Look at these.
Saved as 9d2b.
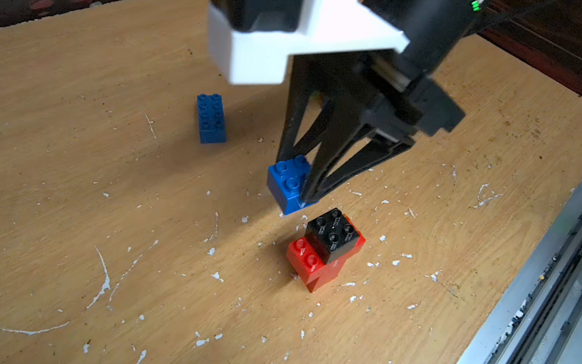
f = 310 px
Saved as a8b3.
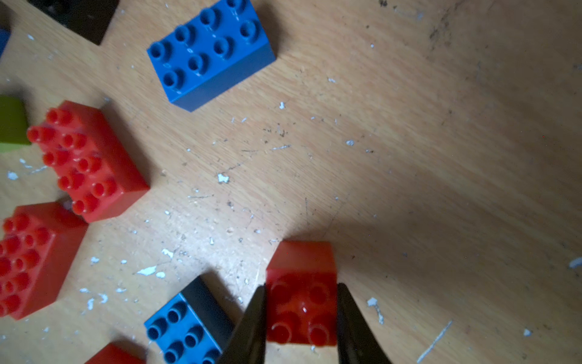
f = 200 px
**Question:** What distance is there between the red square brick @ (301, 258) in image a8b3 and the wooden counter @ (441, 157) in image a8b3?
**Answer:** about 9.3cm

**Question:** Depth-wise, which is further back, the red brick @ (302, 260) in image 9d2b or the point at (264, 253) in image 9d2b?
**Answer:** the point at (264, 253) in image 9d2b

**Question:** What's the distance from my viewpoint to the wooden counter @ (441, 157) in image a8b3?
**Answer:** about 11.4cm

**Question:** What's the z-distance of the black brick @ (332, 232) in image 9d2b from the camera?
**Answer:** about 24.9cm

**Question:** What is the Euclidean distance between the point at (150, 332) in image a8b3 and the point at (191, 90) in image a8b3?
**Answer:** about 12.9cm

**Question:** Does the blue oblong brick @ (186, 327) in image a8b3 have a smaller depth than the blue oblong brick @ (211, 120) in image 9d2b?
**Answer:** yep

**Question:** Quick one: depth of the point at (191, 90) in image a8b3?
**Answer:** about 10.9cm

